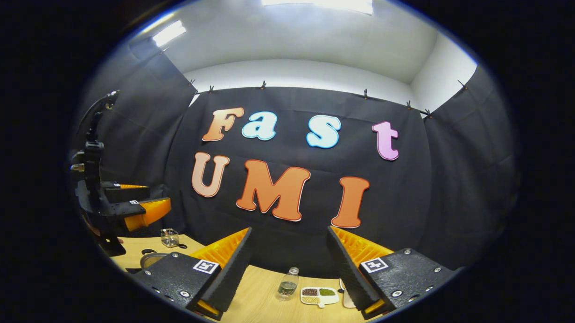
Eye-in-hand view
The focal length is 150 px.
the spot at pixel column 242, row 131 or the spot at pixel column 354, row 204 in front: the spot at pixel column 354, row 204
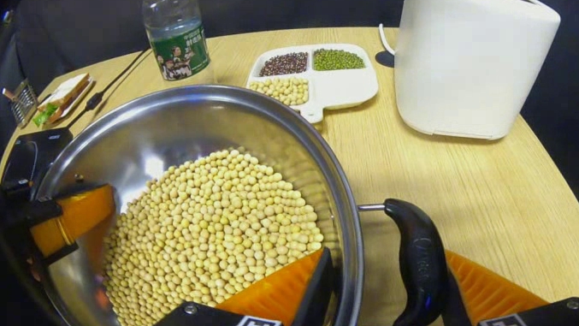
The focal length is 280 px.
the spot at pixel column 487, row 110 or the white toaster at column 470, row 50 in front: the white toaster at column 470, row 50
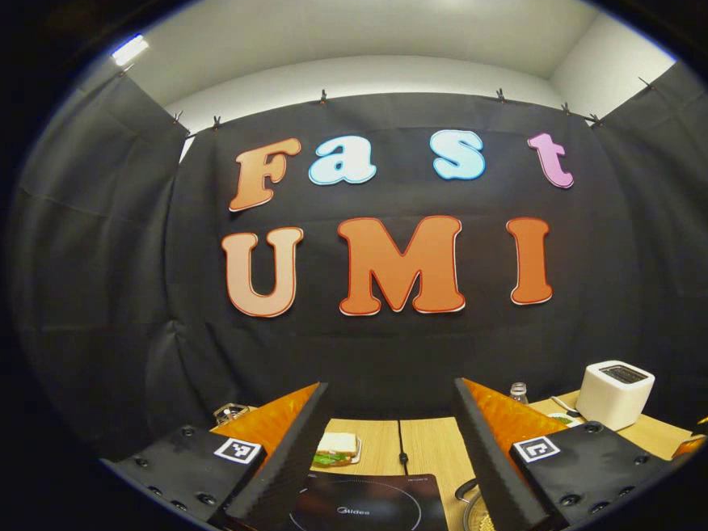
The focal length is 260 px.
the spot at pixel column 361, row 427 or the spot at pixel column 305, row 194 in front: the spot at pixel column 361, row 427
